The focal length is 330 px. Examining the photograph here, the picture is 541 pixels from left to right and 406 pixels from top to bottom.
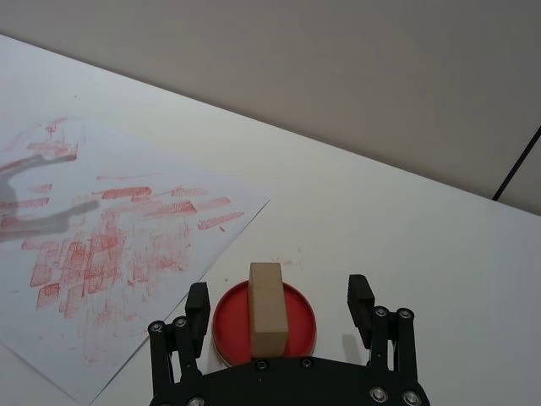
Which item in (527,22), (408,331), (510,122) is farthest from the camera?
(510,122)

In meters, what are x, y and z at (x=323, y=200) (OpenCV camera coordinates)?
(0.049, -0.002, 0.318)

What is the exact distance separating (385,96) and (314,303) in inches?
9.48

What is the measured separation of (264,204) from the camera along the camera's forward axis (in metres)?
0.307

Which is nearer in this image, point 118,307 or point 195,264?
point 118,307

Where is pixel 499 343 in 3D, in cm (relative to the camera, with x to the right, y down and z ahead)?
(15.2, 9.4, 22.0)

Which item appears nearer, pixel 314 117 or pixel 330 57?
pixel 330 57

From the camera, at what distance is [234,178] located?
33.1cm

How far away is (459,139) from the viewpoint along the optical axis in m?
0.346

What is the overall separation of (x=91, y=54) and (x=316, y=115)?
37.4 centimetres

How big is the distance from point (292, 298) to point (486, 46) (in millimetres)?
286

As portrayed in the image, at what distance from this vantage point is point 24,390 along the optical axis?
175 millimetres

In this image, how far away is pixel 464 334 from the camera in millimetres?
223

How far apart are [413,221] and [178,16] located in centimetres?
37.0

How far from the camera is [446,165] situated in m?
0.364

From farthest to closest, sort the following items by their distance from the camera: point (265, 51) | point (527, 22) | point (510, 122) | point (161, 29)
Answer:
1. point (161, 29)
2. point (265, 51)
3. point (510, 122)
4. point (527, 22)

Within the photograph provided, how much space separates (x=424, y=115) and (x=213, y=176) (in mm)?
230

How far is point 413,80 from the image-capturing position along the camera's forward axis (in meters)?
0.337

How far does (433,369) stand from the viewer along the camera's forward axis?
7.97 inches

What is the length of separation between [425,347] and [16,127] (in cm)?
45.6

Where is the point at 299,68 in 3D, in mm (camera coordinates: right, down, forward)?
(32, -155, 380)

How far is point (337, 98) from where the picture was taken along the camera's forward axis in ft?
1.244

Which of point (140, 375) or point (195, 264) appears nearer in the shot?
point (140, 375)
